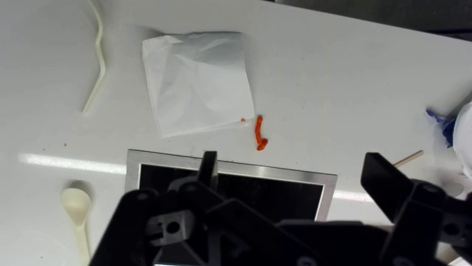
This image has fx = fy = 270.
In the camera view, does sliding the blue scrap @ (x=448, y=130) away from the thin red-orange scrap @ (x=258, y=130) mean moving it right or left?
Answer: right
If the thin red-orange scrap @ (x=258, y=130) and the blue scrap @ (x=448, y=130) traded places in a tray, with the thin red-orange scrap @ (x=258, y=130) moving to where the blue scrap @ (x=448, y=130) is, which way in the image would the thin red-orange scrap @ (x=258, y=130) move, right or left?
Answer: right
